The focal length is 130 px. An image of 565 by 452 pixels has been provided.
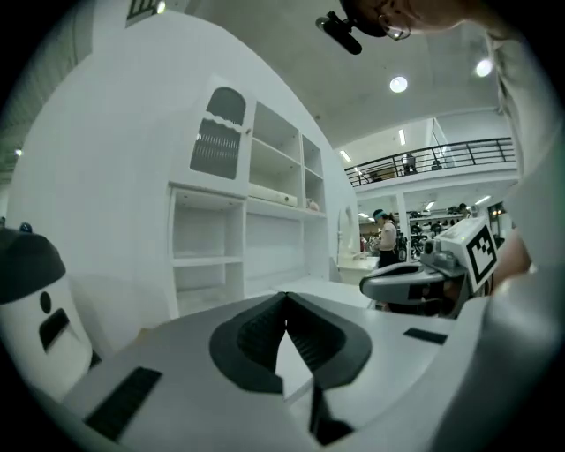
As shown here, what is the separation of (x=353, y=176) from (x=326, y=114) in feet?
8.154

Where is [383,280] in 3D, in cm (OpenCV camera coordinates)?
(12.8, 6.8, 13.9)

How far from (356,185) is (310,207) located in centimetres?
426.2

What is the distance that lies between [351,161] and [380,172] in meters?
1.470

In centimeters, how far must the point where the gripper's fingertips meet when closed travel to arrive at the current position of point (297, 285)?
87.5

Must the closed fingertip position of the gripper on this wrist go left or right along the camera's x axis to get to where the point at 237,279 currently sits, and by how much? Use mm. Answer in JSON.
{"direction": "left", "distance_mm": 203}

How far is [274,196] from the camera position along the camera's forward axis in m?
0.648

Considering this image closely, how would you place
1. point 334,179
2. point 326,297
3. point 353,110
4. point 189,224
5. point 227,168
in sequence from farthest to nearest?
point 353,110 > point 334,179 > point 326,297 > point 189,224 > point 227,168

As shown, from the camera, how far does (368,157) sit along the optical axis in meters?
4.571

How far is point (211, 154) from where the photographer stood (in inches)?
17.08

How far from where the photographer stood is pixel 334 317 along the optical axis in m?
0.064

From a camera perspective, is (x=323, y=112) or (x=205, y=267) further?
(x=323, y=112)

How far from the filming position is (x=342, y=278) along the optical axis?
1.481 meters

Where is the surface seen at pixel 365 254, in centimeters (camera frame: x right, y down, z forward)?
(134.1, 44.5, 193.3)

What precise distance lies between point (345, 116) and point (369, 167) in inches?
80.01

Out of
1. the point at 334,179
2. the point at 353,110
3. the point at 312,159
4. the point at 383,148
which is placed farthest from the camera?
the point at 383,148

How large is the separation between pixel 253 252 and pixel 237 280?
0.294m

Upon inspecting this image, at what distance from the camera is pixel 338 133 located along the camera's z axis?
4257 mm

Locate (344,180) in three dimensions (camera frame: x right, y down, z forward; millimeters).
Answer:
(1087, -825, 2155)

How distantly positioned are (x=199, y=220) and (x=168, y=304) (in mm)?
417

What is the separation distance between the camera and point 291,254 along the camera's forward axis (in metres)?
1.061

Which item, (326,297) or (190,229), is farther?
(326,297)

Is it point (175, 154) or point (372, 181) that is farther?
point (372, 181)

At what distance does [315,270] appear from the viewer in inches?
42.27

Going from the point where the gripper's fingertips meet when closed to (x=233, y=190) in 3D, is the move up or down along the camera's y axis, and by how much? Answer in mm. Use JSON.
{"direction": "up", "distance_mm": 197}

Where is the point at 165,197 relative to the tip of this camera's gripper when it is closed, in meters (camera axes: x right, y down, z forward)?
(-0.380, -0.149, 0.227)

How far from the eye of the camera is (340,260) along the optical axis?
1.641m
